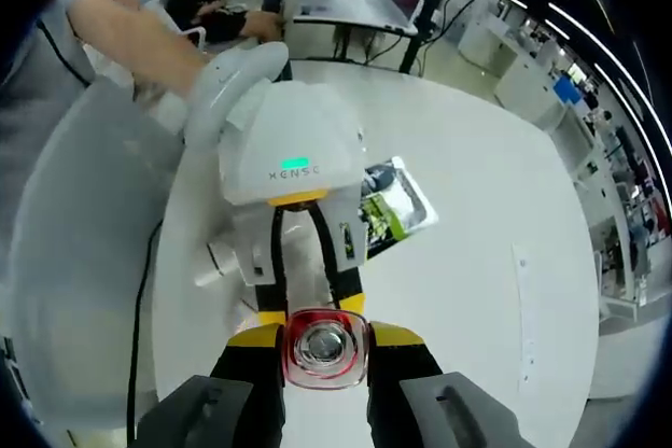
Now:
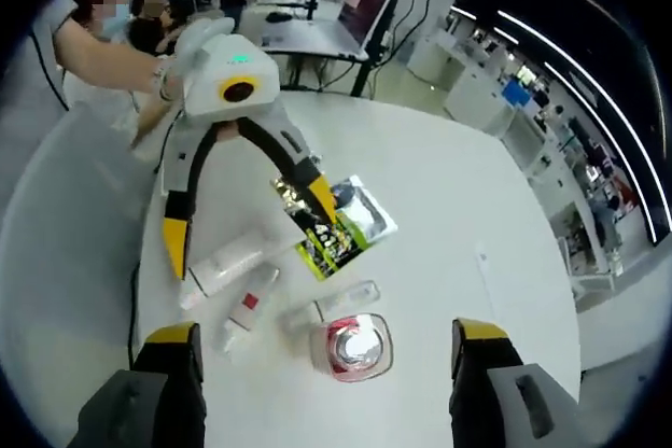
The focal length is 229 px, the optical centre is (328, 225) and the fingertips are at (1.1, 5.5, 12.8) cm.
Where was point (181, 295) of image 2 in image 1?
[198, 272]
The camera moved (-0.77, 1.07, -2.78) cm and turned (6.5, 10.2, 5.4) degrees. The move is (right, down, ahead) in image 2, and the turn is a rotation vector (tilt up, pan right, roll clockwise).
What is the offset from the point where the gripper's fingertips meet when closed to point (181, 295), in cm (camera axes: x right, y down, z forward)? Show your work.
Match in image 1: (198, 272)
Lens distortion: too large to triangulate
Depth by eye ≈ 21.4 cm
Right of the camera ≈ -16.8 cm
Down from the camera ≈ 8.1 cm
Offset = (right, down, depth) - fingertips = (-16.8, 8.1, 21.4) - (1.1, 5.5, 12.8) = (-17.9, 2.6, 8.6) cm
Is that point where the fingertips would close? no
